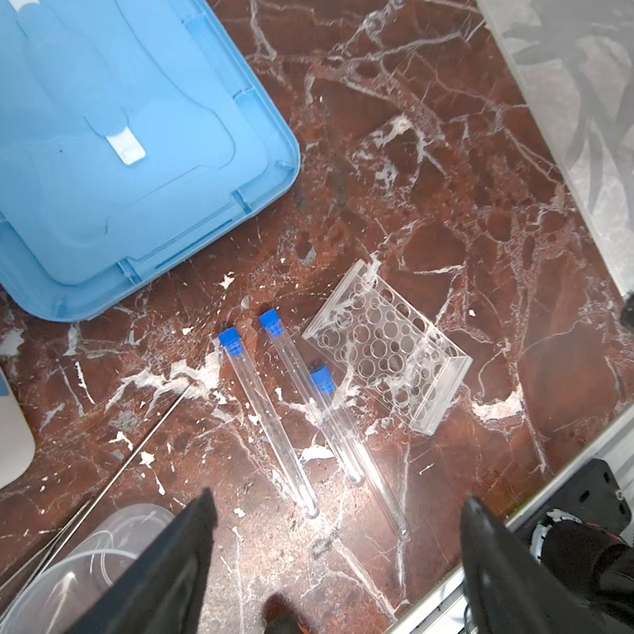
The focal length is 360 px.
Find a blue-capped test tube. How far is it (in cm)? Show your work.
Position in the image: (229, 337)
Edge pixels: (226, 330), (314, 516)
Apparent size = sqrt((314 - 226)^2 + (516 - 330)^2) = 206 px
Physical size ≈ 16.3 cm
Depth = focal length * physical size / apparent size = 360 * 16.3 / 206 = 28.5 cm
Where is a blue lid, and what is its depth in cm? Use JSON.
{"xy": [88, 128], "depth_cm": 28.4}
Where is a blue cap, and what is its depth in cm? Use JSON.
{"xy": [271, 320], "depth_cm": 30.1}
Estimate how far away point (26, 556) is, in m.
0.244
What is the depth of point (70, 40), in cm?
28.8
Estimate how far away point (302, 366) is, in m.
0.311
